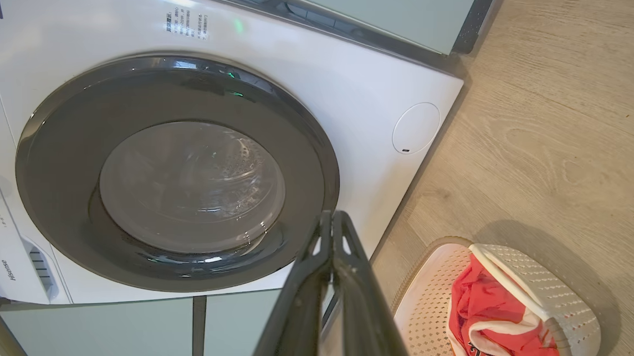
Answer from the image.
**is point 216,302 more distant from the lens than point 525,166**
yes

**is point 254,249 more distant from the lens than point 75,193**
yes

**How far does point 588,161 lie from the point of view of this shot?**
Roughly 35.4 cm.

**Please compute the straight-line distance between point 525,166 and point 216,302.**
Straight line: 73.5 cm.

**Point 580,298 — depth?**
34.1 cm from the camera.

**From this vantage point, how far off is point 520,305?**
Close to 36.9 cm.

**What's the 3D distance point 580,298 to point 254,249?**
Best guess: 55.4 cm.

